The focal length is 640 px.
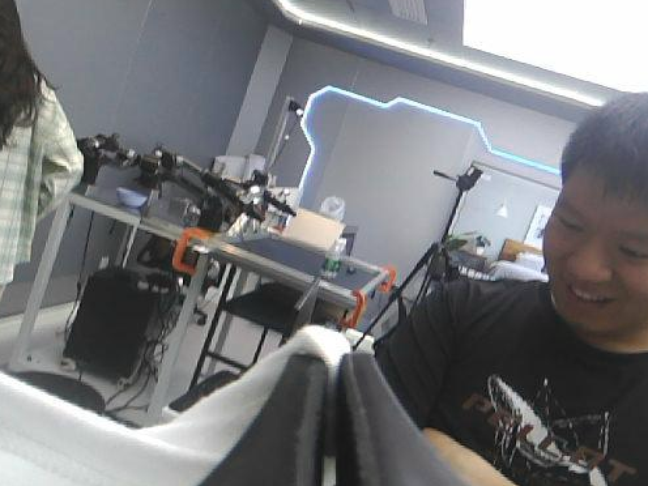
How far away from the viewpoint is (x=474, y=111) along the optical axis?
4080 millimetres

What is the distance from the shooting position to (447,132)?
4.09 m

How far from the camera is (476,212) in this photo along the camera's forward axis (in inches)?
159.09

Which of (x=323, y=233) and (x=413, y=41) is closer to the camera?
(x=323, y=233)

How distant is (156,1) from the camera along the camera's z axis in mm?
3190

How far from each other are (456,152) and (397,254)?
746mm

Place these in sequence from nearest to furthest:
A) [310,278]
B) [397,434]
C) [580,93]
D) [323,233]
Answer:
[397,434]
[310,278]
[323,233]
[580,93]

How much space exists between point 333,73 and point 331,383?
4.24m

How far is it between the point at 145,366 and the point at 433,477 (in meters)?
2.93

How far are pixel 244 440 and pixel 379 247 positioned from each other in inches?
158.58

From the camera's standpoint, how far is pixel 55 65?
107.59 inches

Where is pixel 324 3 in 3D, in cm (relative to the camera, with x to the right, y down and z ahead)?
(0.4, -147.3, 394.4)

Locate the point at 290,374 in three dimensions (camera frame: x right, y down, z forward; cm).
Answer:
(-0.6, 2.2, 10.8)

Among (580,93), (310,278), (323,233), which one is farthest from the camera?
(580,93)

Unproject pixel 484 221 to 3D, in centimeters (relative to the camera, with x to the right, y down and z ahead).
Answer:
(99.8, -13.5, 402.7)

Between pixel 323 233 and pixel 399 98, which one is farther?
pixel 399 98

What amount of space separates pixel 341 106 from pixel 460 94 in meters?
0.76

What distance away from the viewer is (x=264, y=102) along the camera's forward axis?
166.68 inches

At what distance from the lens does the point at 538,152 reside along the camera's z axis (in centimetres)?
401.3

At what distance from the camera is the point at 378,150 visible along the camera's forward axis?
13.519 feet

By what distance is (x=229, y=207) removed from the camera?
214.3cm

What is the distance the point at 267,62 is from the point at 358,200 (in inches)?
43.56

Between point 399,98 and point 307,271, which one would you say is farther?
point 399,98
